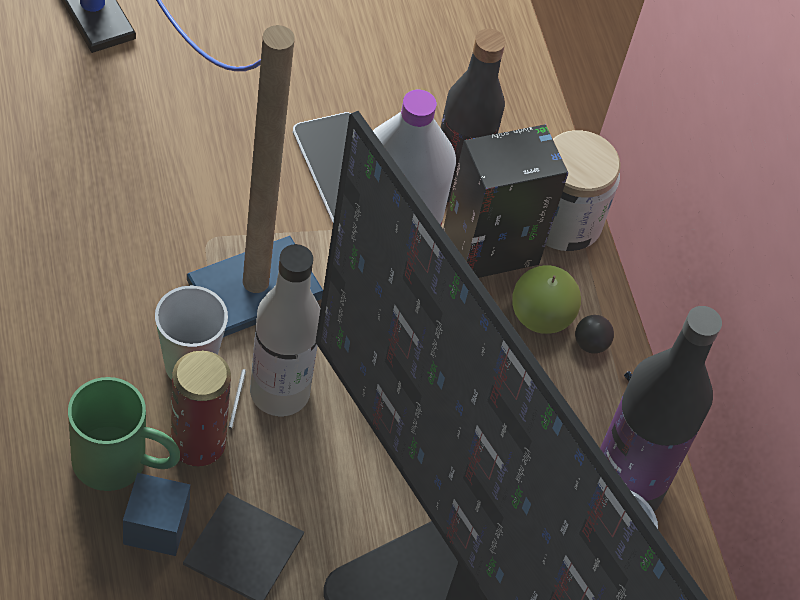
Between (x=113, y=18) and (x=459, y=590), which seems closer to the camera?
(x=459, y=590)

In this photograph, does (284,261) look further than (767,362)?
No

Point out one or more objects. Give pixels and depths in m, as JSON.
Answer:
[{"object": "can", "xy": [200, 407], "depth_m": 1.644}, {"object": "bottle", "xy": [663, 410], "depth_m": 1.605}]

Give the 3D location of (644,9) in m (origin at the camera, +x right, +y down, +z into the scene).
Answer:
(0.332, -0.394, 2.460)

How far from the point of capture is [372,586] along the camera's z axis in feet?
5.525

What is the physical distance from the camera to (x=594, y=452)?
1257mm

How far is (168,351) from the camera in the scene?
173.5cm

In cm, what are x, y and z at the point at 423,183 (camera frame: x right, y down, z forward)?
(2.2, -10.7, 165.8)

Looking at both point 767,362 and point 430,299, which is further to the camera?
point 767,362

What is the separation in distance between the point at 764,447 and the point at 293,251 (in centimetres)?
86.5

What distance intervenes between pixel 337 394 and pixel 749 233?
0.659 meters

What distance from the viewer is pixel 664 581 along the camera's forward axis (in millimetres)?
1233

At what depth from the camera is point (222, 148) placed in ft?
6.423

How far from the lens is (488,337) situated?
1.331 meters

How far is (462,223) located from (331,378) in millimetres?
209

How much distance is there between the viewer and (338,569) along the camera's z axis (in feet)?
5.542

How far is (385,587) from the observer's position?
66.33 inches

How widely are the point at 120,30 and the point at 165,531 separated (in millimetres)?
633
